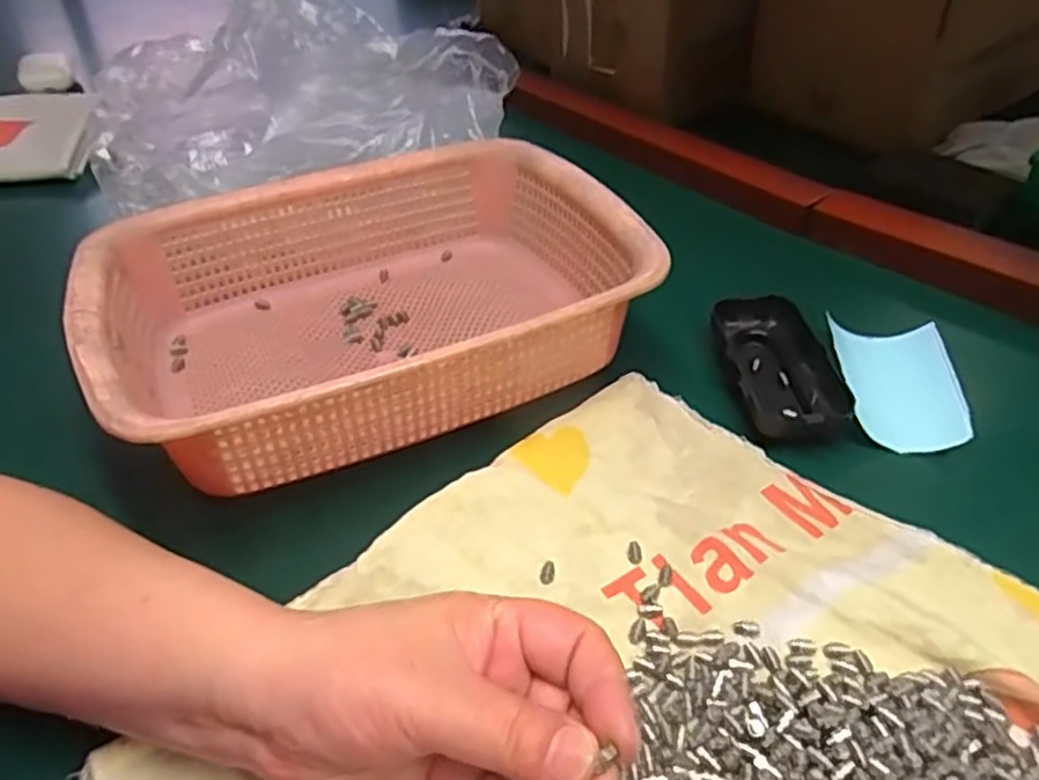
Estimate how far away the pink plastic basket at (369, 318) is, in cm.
43.1
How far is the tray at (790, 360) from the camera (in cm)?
42.2
